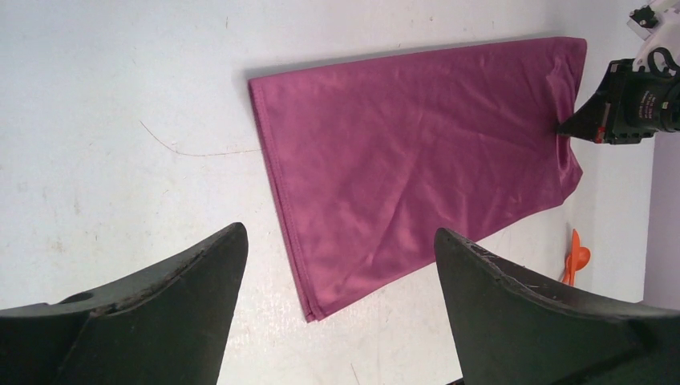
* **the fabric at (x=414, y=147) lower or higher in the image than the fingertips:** higher
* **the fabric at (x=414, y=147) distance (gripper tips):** 0.26 m
